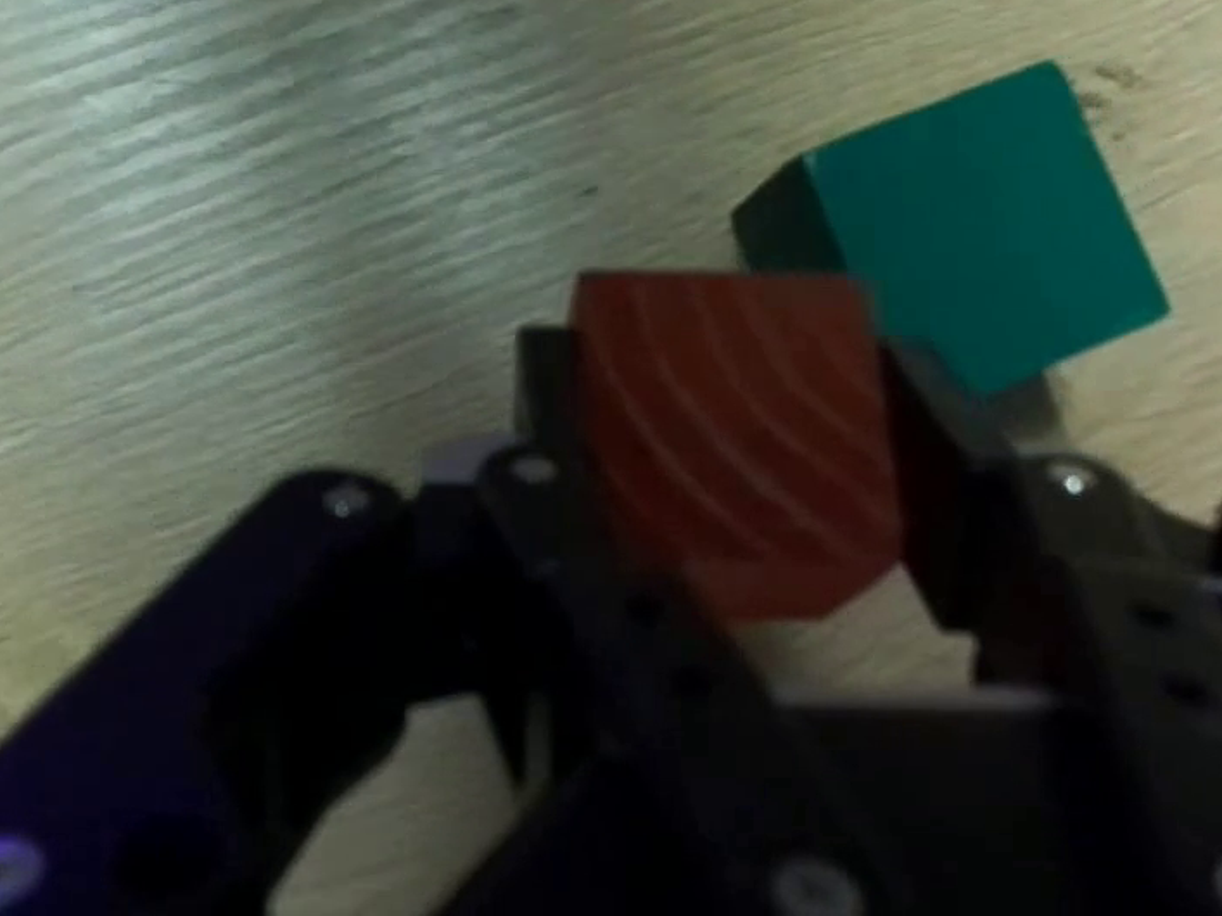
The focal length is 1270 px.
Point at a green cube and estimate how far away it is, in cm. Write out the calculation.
Position in the image: (954, 204)
Edge pixels: (885, 122), (1005, 388)
Apparent size = √((1005 − 885)² + (388 − 122)²) = 292 px
True size ≈ 5.2 cm
Depth = focal length × true size / apparent size = 1270 × 5.2 / 292 = 22.6 cm
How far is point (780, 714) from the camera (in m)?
0.087
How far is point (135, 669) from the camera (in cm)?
9.9
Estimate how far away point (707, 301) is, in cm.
17.8
